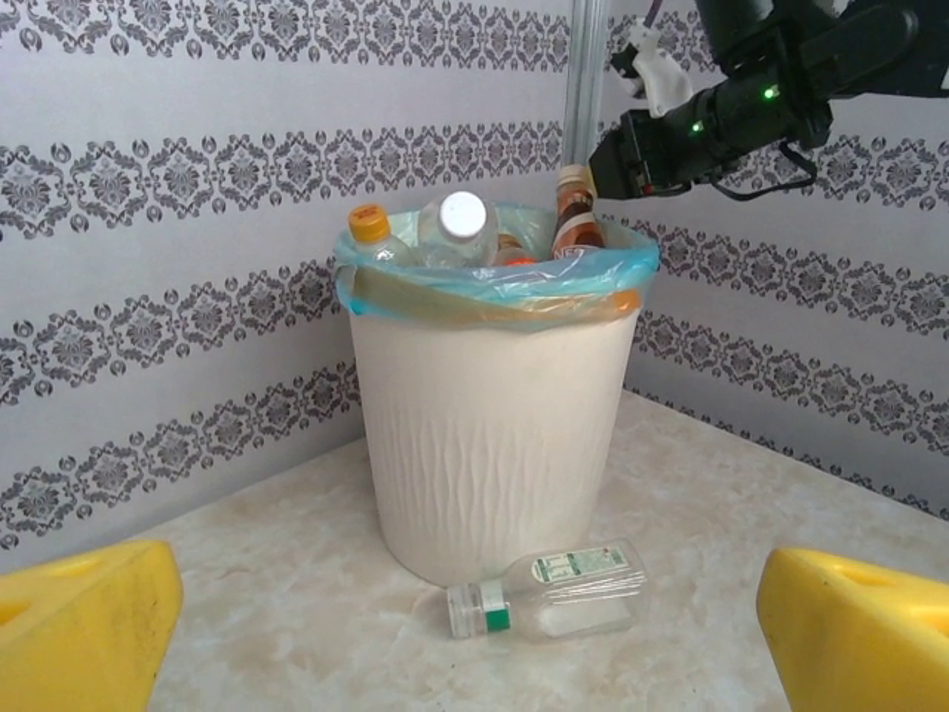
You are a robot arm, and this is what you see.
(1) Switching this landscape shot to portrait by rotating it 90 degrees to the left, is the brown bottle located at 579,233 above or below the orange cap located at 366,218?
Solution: above
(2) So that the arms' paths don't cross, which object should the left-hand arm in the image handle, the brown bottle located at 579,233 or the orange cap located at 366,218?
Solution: the orange cap
